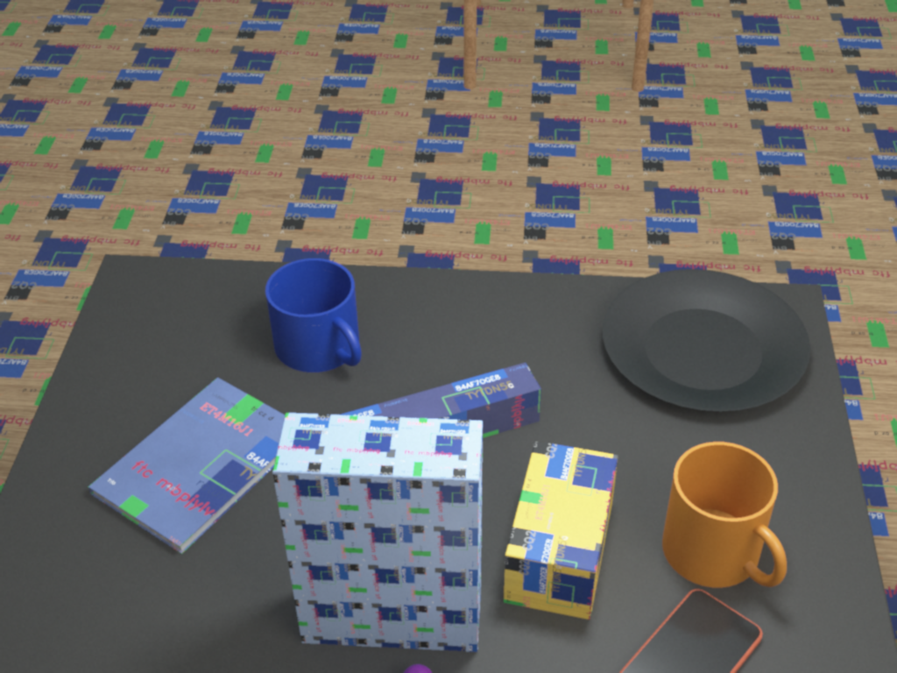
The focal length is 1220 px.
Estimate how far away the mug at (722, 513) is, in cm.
103.4
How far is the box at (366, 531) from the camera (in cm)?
90.6
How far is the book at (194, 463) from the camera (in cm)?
121.3
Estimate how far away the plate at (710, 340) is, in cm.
123.8
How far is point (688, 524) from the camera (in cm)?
101.7
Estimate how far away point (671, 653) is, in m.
0.998
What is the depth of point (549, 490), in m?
1.045
